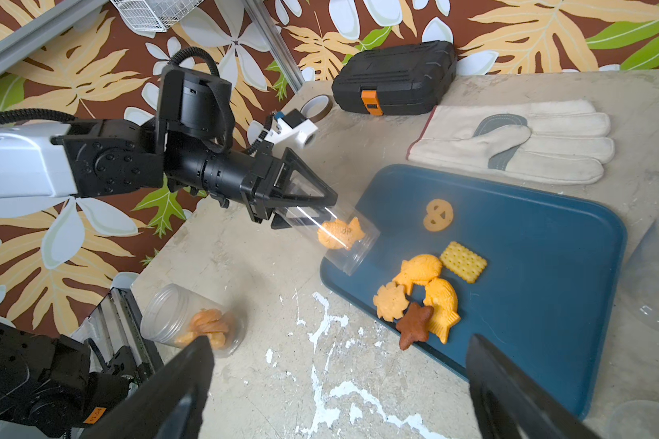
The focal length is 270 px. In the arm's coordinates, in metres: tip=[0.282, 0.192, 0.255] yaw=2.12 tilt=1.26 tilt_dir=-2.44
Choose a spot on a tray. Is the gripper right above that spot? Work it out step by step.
Tray: pixel (537, 248)
Going straight down, the gripper lands at: (447, 429)
Offset right in the picture: about 0.137 m
Offset up in the picture: about 0.143 m
Picture right, in the arm's axes = (cos(yaw), sin(yaw)) = (cos(2.12), sin(2.12)) = (-0.522, 0.853)
Picture up, in the arm's axes = (-sin(yaw), cos(yaw)) = (-0.853, -0.522)
Move = offset right * picture right + offset up * picture up = 0.137 * (-0.522, 0.853) + 0.143 * (-0.853, -0.522) = (-0.193, 0.042) m
Target = tip + move = (0.282, 0.192) + (-0.193, 0.042) = (0.089, 0.234) m
Length of the move = sqrt((-0.193)^2 + 0.042^2) = 0.198 m
Lined up (within 0.02 m)? 0.198 >= 0.02, so no
